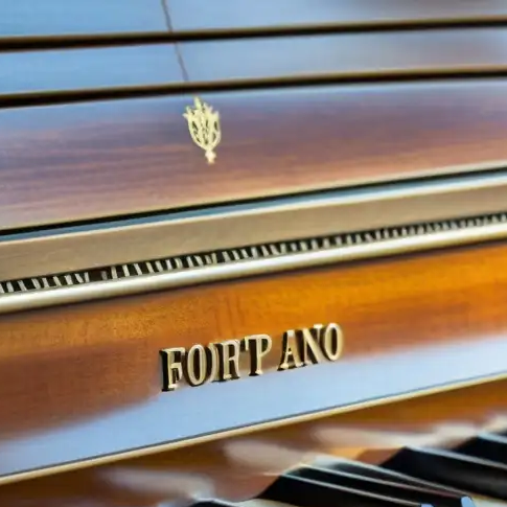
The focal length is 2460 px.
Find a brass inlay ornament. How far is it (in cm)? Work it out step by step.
Pixel: (251, 355)
Opposite edges: (163, 370), (343, 341)
Apparent size = √((343 - 163)² + (370 - 341)²) = 182 px
Physical size ≈ 8.5 cm
Depth = focal length × physical size / apparent size = 2460 × 8.5 / 182 = 114.9 cm
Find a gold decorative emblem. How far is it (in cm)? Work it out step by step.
Pixel: (204, 127)
Opposite edges: (196, 98), (213, 163)
Apparent size = √((213 - 196)² + (163 - 98)²) = 67 px
Physical size ≈ 3.2 cm
Depth = focal length × physical size / apparent size = 2460 × 3.2 / 67 = 117.5 cm
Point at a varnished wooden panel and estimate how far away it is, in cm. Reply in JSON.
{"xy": [156, 155], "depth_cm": 115.2}
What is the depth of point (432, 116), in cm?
127.0
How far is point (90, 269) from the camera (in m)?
1.093
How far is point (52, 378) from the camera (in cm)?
106.8
